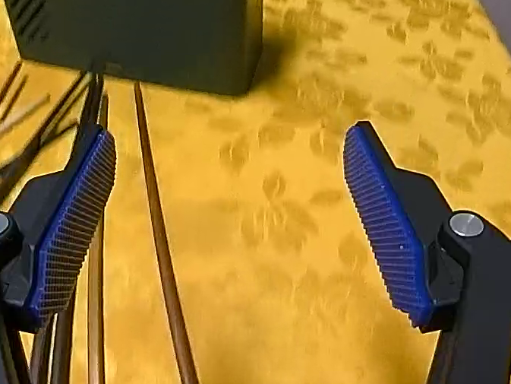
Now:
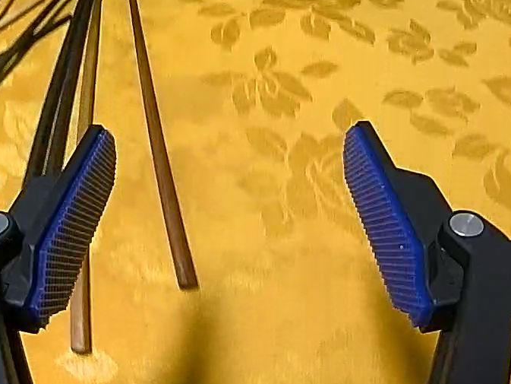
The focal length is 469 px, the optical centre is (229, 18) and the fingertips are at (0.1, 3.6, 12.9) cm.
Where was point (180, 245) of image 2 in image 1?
[188, 372]
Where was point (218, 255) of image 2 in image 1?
out of view
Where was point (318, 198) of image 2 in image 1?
[321, 336]
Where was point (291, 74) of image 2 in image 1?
[299, 204]
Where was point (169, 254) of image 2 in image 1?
[179, 382]
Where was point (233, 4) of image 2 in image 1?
[242, 118]
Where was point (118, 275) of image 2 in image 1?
out of view
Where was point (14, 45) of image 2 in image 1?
[21, 153]
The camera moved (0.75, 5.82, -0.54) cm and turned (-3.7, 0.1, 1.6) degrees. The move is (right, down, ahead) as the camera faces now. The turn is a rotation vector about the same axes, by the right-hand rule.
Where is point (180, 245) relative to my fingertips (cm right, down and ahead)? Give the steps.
Match in image 1: (188, 372)
Lens distortion: too large to triangulate
Estimated depth ≈ 17.9 cm
Right of the camera ≈ -2.1 cm
Down from the camera ≈ 9.5 cm
Offset = (right, down, depth) - fingertips = (-2.1, 9.5, 17.9) - (0.1, 3.6, 12.9) = (-2.2, 5.9, 5.0) cm
Between the fingers? no
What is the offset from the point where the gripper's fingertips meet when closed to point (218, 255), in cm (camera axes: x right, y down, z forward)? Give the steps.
Match in image 1: out of view, so can't triangulate
Estimated depth ≈ 17.8 cm
Right of the camera ≈ -0.5 cm
Down from the camera ≈ 9.9 cm
Offset = (right, down, depth) - fingertips = (-0.5, 9.9, 17.8) - (0.1, 3.6, 12.9) = (-0.6, 6.3, 4.9) cm
Between the fingers? no
